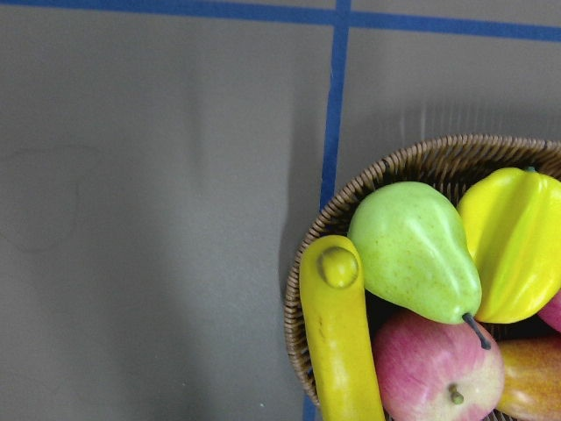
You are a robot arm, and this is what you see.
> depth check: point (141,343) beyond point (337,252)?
yes
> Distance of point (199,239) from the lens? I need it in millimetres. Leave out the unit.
286
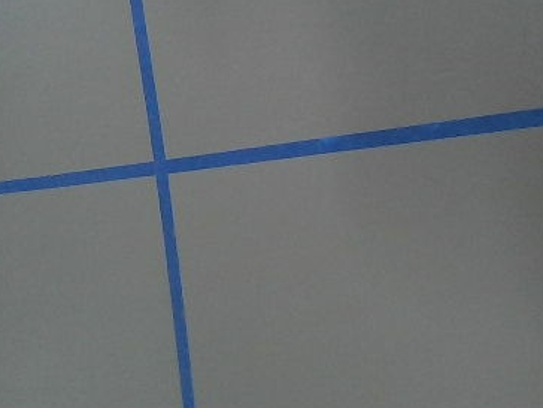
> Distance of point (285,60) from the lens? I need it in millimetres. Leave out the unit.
371
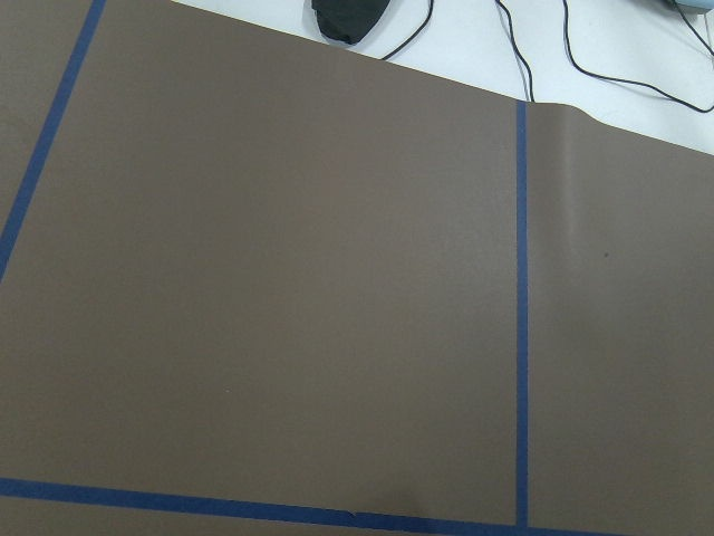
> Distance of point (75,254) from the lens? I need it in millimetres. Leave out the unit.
369
